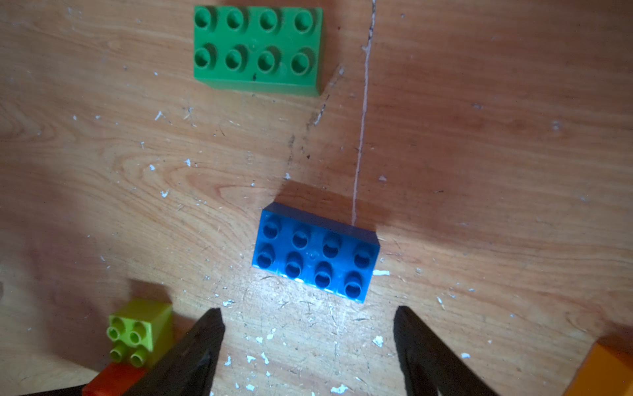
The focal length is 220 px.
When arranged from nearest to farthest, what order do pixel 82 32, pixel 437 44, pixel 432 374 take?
pixel 432 374
pixel 437 44
pixel 82 32

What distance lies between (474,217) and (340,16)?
123 millimetres

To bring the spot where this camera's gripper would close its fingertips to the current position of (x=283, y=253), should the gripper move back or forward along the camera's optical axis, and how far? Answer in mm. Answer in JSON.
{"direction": "forward", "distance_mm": 24}

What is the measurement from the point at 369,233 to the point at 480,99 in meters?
0.08

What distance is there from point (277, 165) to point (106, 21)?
0.441 ft

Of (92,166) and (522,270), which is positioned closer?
(522,270)

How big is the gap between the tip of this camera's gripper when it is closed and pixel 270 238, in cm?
4.2

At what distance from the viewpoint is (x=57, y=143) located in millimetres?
156

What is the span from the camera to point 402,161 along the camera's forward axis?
12.2 centimetres

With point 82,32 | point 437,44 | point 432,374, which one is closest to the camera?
point 432,374

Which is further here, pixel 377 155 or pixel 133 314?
pixel 133 314

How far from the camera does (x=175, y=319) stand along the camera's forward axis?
0.535ft

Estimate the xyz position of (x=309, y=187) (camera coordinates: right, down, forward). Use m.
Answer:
(0.000, -0.003, 0.132)

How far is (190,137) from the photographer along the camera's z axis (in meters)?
0.14

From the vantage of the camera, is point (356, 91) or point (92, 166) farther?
point (92, 166)

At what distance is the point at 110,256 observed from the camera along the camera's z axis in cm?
16.4

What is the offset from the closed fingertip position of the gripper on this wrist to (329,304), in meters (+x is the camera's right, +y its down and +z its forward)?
(0.012, 0.015, 0.046)

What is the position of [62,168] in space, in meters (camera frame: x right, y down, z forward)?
(-0.178, -0.016, 0.159)

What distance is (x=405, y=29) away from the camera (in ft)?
0.37

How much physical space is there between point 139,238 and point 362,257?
154 millimetres

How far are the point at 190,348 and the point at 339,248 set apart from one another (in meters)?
0.07

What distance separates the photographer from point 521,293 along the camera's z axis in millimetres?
122

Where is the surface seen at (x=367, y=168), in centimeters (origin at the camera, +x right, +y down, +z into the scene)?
(3.2, -1.3, 12.5)

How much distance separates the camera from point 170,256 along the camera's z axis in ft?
0.51

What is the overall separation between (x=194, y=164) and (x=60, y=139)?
10.3cm

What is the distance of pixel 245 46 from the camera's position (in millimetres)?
106

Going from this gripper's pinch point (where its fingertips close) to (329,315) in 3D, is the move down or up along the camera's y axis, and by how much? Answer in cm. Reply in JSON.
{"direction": "down", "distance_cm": 2.3}
